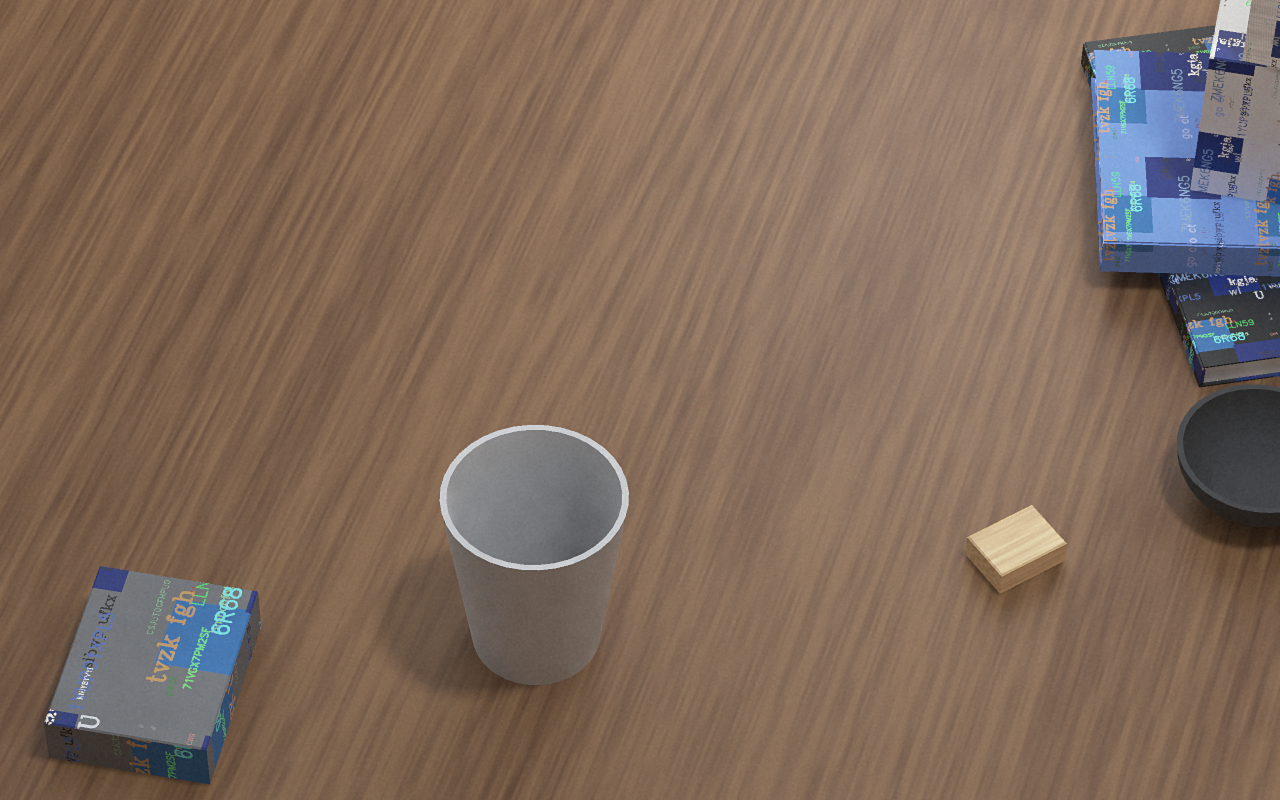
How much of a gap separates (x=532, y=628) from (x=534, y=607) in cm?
1.9

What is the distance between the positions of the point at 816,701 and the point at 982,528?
13.4 centimetres

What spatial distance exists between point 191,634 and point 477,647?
0.441ft

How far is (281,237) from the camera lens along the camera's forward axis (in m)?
2.29

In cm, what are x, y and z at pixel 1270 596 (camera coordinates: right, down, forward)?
(30.2, 9.4, 214.5)

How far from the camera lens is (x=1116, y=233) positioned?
2.25 meters

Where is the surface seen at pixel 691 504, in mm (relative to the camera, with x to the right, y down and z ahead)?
(25, 51, 2180)

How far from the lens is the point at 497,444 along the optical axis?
2076 mm

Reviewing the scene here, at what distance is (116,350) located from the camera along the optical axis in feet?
7.36

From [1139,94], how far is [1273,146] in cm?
10.4

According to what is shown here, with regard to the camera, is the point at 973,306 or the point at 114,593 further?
the point at 973,306

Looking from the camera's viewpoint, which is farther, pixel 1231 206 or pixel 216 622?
pixel 1231 206

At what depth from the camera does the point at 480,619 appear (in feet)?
6.81

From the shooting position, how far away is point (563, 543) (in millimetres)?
2120

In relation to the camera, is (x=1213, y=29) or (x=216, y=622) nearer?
(x=216, y=622)

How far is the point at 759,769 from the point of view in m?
2.08

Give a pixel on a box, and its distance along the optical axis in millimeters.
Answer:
(153, 675), 2073 millimeters

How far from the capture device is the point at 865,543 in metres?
2.17
